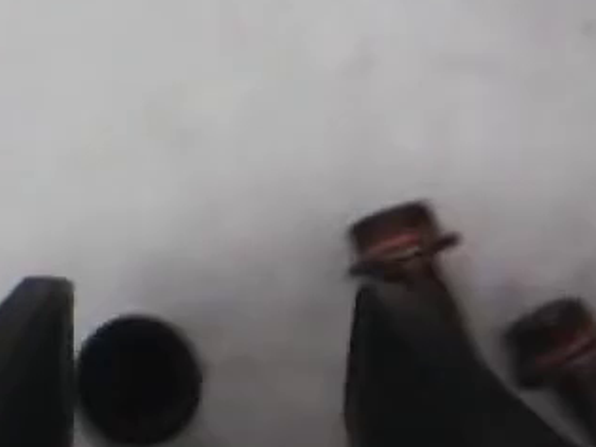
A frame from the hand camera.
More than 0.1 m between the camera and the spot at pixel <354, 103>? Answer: yes
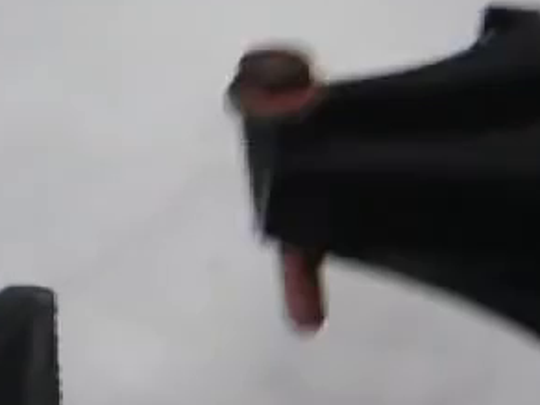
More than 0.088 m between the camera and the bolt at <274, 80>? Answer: yes
